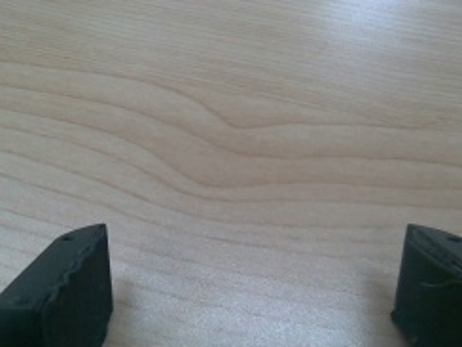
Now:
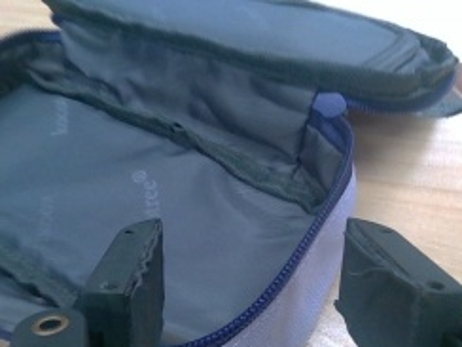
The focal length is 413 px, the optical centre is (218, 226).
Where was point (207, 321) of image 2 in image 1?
out of view
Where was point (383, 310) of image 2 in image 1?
on the gripper
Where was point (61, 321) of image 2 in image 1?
on the gripper
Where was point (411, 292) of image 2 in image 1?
on the gripper
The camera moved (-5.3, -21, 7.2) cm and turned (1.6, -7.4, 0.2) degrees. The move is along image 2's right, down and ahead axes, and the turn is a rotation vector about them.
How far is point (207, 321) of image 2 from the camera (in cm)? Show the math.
Match in image 1: out of view, so can't triangulate
Depth ≈ 15.3 cm
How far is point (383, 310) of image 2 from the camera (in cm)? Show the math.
Match in image 1: it moves with the camera, so can't triangulate
Depth ≈ 8.1 cm
